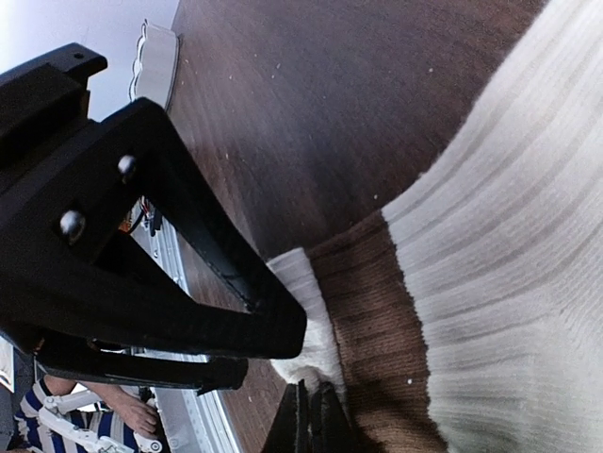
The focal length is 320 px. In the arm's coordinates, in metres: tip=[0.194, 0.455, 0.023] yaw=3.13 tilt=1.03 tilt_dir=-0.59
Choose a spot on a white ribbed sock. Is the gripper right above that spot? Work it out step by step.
White ribbed sock: at (509, 246)
Going straight down, the gripper lands at: (333, 388)
Error right in the picture ≈ 0.056 m
Error up in the picture ≈ 0.047 m
Picture right, in the arm's axes = (cos(yaw), sin(yaw)) = (cos(3.13), sin(3.13)) = (-1.000, 0.012)
Picture up, in the arm's axes = (-sin(yaw), cos(yaw)) = (-0.012, -1.000)
Move = error right × picture right + error up × picture up = 0.056 × (-1.000, 0.012) + 0.047 × (-0.012, -1.000) = (-0.057, -0.046) m
Goal = tip + move = (0.194, 0.455) + (-0.057, -0.046) = (0.137, 0.409) m
Distance to move = √((-0.057)² + (-0.046)²) = 0.073 m
Lined up (within 0.02 m)? 0.073 ≥ 0.02, so no
